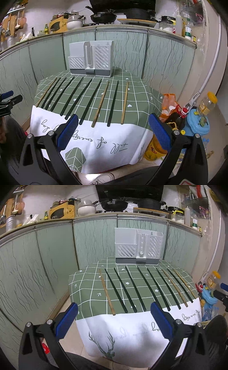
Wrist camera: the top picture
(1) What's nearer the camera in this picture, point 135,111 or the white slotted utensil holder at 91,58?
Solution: point 135,111
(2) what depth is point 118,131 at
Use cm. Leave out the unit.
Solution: 21.0
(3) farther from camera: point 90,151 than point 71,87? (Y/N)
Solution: N.
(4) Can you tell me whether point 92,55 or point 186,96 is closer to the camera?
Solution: point 92,55
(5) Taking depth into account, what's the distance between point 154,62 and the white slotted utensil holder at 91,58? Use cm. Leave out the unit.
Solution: 49.6
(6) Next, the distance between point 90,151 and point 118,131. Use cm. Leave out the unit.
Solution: 9.1
